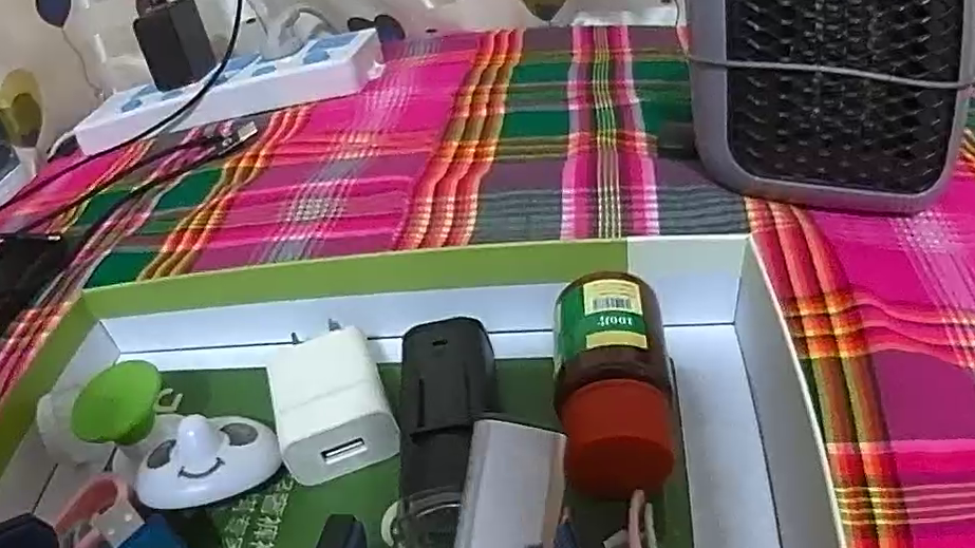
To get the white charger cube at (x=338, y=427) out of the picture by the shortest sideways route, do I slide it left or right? left
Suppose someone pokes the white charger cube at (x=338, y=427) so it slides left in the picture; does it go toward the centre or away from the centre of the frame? away from the centre
